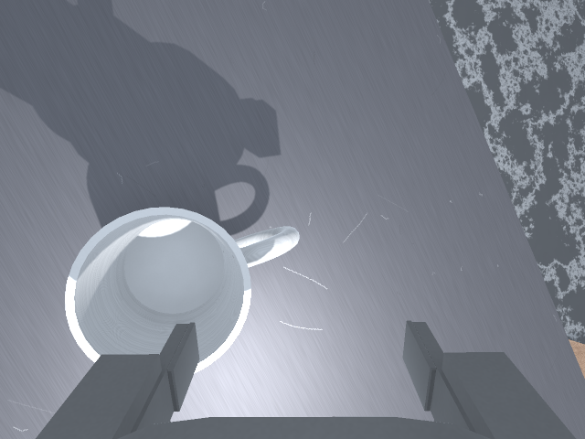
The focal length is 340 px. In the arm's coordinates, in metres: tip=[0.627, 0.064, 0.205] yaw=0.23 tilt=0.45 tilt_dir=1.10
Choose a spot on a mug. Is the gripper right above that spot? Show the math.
Mug: pixel (164, 283)
Spot straight below the gripper: (238, 273)
Gap right in the picture ≈ -0.048 m
Gap up in the picture ≈ -0.003 m
Picture right, in the arm's axes = (cos(yaw), sin(yaw)) = (cos(0.23), sin(0.23)) = (0.974, 0.228)
Picture up, in the arm's axes = (-sin(yaw), cos(yaw)) = (-0.228, 0.974)
Move = gap right * picture right + gap up * picture up = -0.048 * (0.974, 0.228) + (-0.003) * (-0.228, 0.974) = (-0.046, -0.014) m
New position = tip + move = (0.627, 0.064) + (-0.046, -0.014) = (0.581, 0.050) m
Length of the move = sqrt((-0.046)^2 + (-0.014)^2) = 0.048 m
Lined up (within 0.02 m)? 0.048 >= 0.02, so no
